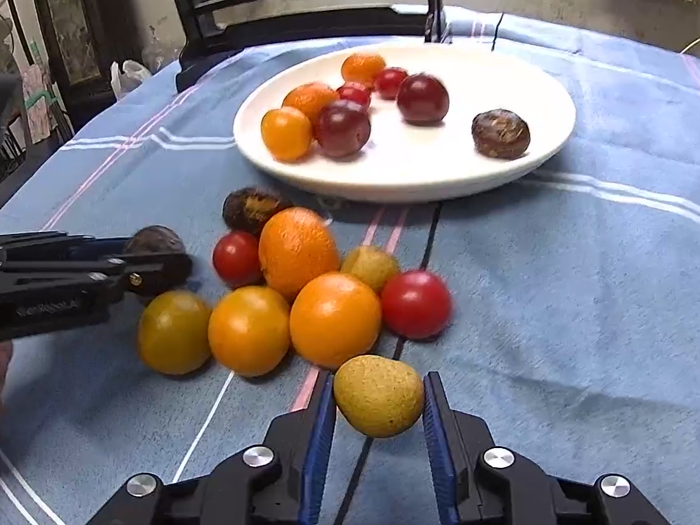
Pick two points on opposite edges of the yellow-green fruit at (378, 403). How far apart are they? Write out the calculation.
Actual span ~ 2.5 cm
Edges: (378, 356), (378, 437)
Span in pixels = 437 - 356 = 81 px
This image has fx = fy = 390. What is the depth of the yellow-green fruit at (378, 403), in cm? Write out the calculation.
Distance from the camera = focal length * actual span / span in pixels = 390 * 2.5 / 81 = 12.0 cm
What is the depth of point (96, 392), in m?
0.17
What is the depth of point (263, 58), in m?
0.46
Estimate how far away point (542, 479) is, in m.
0.07
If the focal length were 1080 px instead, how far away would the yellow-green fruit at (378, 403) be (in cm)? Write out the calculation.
Distance from the camera = focal length * actual span / span in pixels = 1080 * 2.5 / 81 = 33.3 cm
